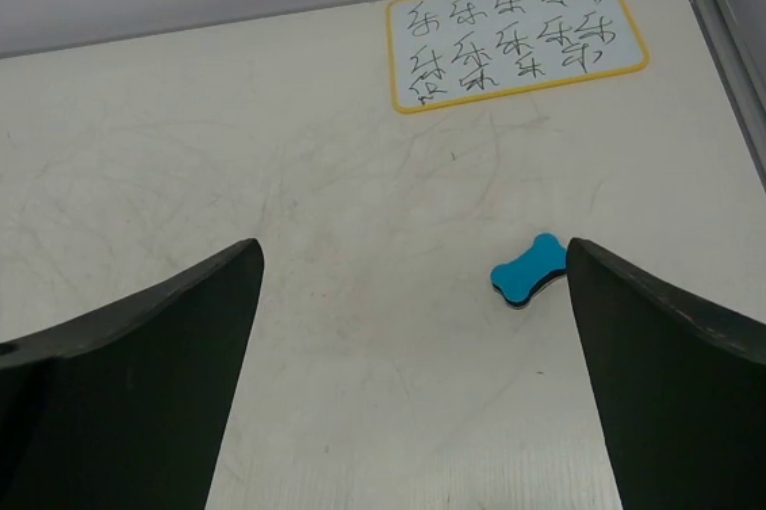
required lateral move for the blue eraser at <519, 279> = right
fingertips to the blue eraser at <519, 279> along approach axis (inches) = 6.1
